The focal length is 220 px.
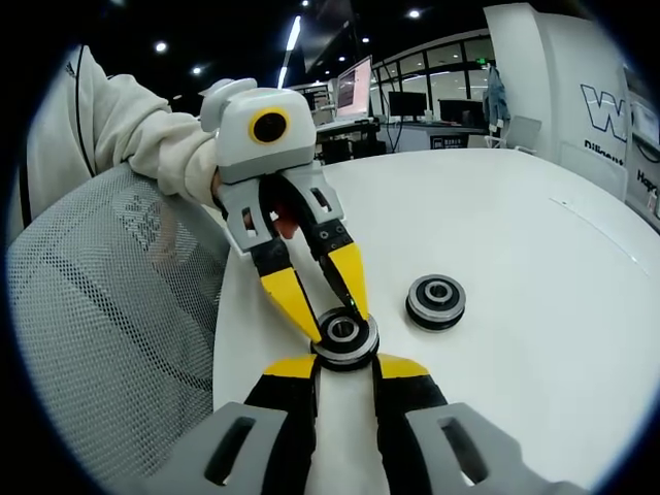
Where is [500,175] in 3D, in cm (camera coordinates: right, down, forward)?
(37.4, -18.0, 38.4)

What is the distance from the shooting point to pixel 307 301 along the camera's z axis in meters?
0.122

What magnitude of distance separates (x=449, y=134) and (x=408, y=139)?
45.0cm

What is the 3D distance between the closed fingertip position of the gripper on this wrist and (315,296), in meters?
0.065

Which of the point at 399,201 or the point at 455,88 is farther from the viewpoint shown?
the point at 455,88

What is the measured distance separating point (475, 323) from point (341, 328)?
96mm

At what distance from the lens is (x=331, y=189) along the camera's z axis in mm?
160

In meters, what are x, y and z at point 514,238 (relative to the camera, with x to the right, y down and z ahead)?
(0.205, -0.017, 0.197)

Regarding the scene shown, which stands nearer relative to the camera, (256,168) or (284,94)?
(284,94)

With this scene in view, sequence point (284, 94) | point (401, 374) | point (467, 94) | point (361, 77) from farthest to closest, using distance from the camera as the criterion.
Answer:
point (467, 94)
point (361, 77)
point (284, 94)
point (401, 374)

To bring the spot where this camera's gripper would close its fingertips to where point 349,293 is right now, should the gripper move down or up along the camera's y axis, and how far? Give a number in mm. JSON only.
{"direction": "up", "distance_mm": 38}

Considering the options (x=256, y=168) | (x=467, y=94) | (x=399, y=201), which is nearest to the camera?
(x=256, y=168)

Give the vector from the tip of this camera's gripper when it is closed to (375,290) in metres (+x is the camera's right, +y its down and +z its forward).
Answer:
(0.025, -0.032, 0.050)

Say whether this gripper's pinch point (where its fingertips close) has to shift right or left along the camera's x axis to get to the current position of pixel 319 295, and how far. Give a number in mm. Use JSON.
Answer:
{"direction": "left", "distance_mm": 21}

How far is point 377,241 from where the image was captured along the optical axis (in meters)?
0.232

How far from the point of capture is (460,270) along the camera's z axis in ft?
0.577

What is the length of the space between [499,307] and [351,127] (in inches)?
27.48

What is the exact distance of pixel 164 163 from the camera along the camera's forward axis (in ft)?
0.602

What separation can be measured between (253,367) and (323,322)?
2.43 inches

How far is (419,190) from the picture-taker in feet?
1.121

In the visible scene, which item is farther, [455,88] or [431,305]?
[455,88]

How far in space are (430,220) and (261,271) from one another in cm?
21.4

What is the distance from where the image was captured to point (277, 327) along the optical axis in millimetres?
157

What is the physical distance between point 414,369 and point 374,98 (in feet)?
16.963

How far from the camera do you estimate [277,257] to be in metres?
0.127

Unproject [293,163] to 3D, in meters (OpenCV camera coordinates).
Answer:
(-0.036, -0.070, 0.157)

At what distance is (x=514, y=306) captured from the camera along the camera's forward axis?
12.9 centimetres
